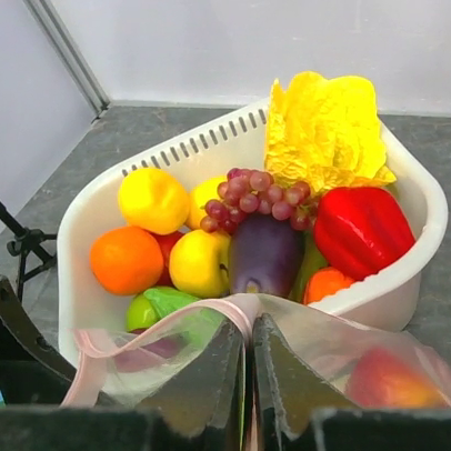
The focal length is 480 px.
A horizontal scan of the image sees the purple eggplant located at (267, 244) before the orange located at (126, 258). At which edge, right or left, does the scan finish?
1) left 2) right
1

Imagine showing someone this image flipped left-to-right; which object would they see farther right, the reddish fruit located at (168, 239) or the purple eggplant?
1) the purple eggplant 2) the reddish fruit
2

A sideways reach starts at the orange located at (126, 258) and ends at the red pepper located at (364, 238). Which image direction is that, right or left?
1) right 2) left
1

